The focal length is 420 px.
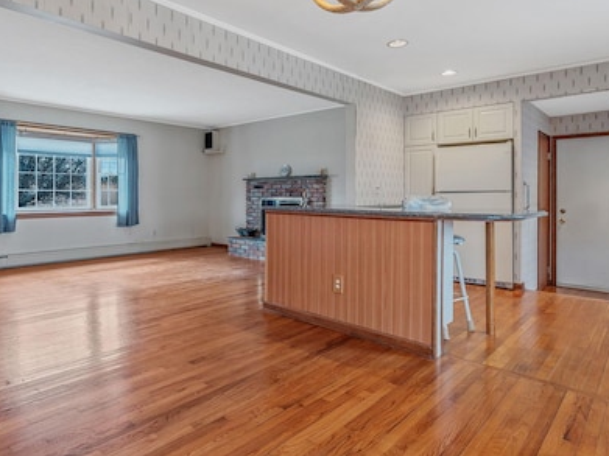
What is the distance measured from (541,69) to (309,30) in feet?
9.54

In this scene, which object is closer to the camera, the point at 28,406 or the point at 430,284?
the point at 28,406

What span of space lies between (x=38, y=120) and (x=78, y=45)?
3.17m

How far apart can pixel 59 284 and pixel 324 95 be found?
3.90 m

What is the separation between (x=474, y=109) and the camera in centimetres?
552

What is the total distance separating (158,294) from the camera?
14.8ft

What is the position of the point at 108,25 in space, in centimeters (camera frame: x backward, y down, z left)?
(-258, -135, 131)

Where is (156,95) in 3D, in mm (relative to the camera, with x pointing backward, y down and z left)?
(-5669, -1892, 2120)

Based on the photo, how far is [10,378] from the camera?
7.87 feet

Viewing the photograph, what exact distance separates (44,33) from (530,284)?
616 centimetres

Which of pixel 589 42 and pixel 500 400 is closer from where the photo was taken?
pixel 500 400

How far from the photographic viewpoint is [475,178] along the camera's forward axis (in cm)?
553

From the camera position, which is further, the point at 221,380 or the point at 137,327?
the point at 137,327

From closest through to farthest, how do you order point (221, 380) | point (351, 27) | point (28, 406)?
point (28, 406) → point (221, 380) → point (351, 27)

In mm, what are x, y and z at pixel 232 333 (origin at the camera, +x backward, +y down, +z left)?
(-3342, 820, 580)

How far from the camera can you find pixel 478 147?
5.51 meters

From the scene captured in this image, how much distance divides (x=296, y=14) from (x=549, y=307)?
3.71 metres

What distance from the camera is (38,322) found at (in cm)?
344

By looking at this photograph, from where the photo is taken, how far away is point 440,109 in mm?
5782

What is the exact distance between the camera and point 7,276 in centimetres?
535

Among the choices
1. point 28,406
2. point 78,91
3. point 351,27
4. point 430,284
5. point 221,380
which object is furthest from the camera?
point 78,91

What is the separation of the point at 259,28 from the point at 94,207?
513cm

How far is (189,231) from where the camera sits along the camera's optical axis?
858 centimetres
